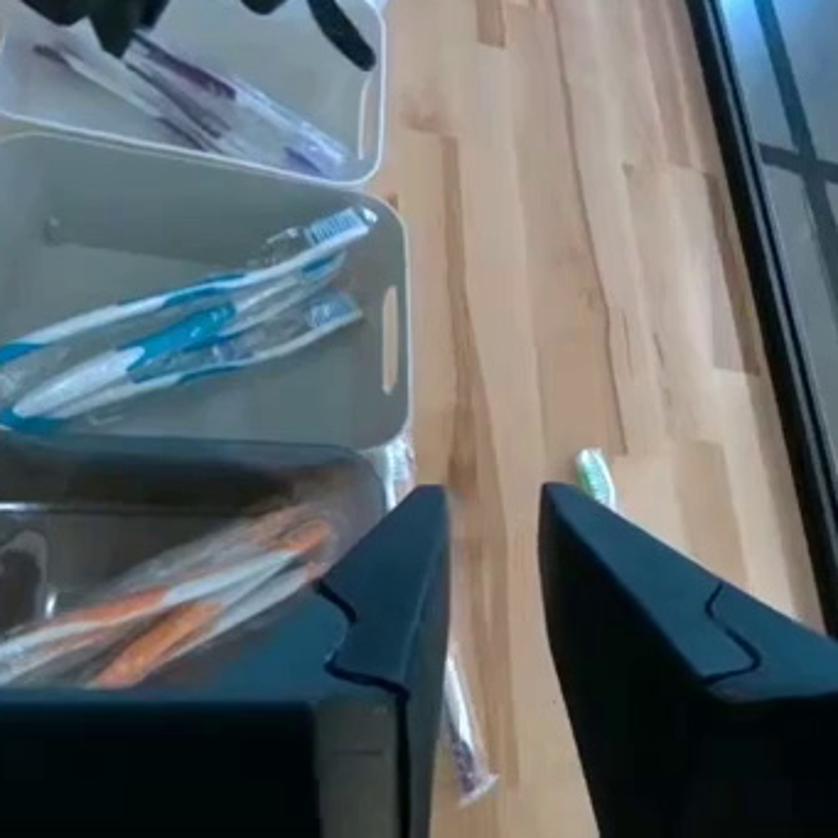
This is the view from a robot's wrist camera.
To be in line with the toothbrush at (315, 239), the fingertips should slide 6.8 centimeters to the left.
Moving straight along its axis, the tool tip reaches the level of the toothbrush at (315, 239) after 29.3 centimeters.
